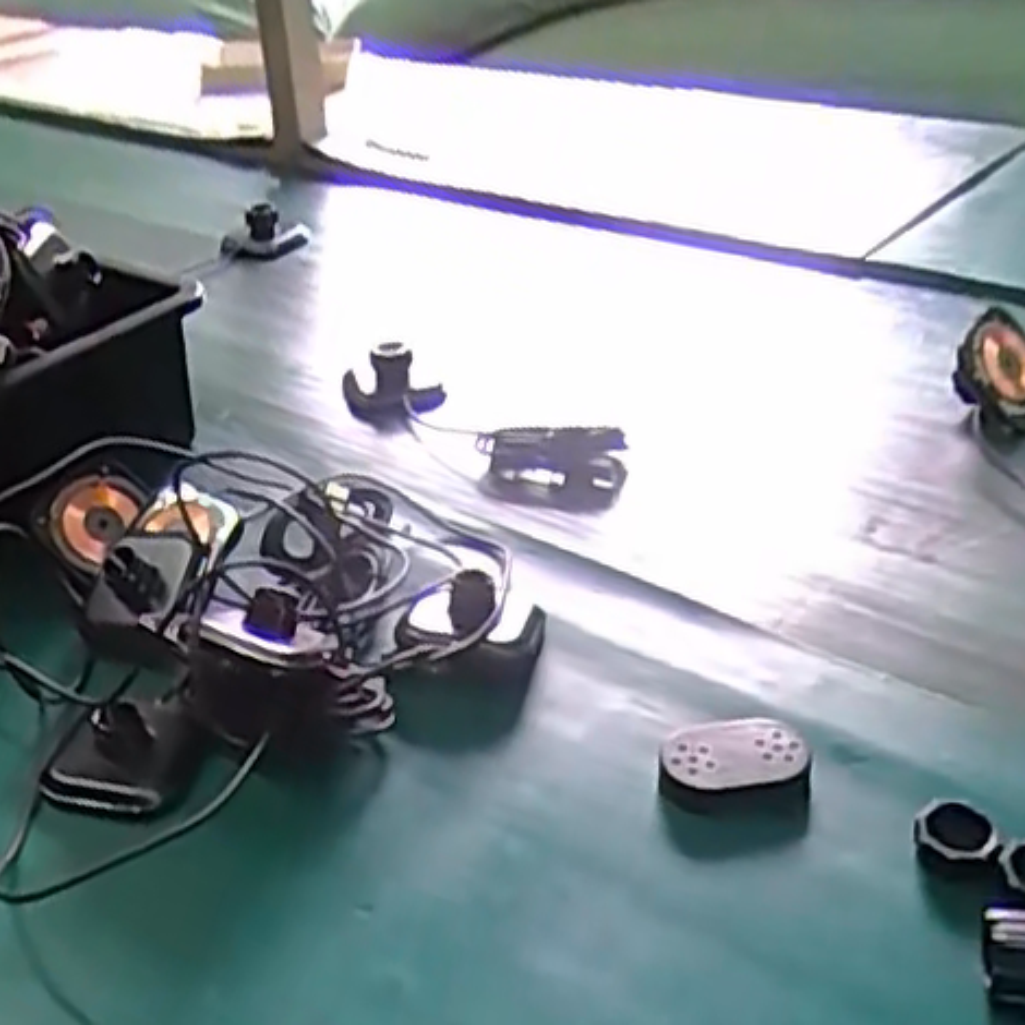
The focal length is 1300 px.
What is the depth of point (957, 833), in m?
0.438
